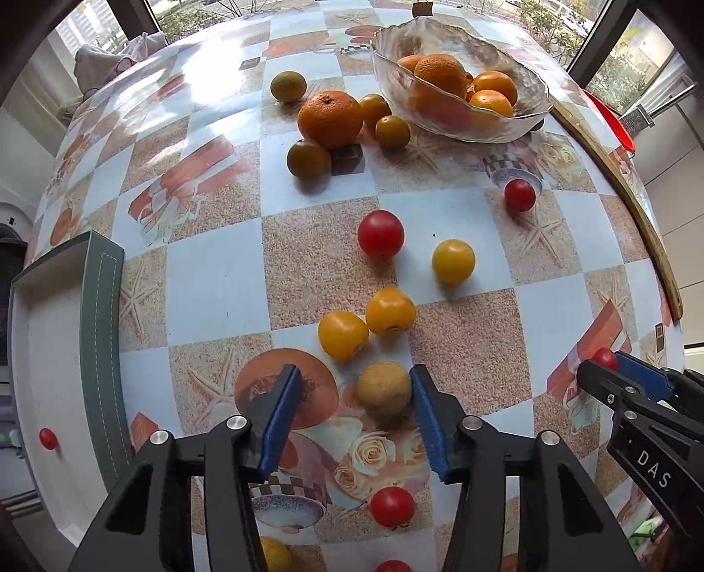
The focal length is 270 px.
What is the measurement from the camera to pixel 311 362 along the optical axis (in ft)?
0.42

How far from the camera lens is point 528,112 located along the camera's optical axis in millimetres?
131

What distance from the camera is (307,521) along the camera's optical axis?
0.11 m

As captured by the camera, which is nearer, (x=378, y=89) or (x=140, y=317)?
(x=140, y=317)

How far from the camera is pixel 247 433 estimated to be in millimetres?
71

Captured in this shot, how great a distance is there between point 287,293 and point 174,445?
8.9 cm

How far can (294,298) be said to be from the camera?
133 millimetres

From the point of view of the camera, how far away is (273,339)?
12.9cm

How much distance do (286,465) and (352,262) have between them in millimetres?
110

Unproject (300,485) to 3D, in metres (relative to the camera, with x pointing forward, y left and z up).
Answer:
(0.115, 0.028, -0.096)

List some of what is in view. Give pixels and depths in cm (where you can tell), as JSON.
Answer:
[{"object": "tan round fruit", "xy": [384, 389], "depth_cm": 10.8}, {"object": "grey-rimmed tray", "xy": [103, 317]}, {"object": "glass bowl", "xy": [505, 66]}]

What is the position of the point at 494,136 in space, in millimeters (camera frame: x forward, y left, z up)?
(125, -84, 99)

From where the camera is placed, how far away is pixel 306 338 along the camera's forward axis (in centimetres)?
12.9

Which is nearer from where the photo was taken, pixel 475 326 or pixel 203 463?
pixel 203 463

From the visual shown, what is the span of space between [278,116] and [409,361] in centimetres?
18.3

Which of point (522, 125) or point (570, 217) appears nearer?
point (522, 125)

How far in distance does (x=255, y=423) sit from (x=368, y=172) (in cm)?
13.9

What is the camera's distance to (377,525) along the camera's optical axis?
11.0 cm
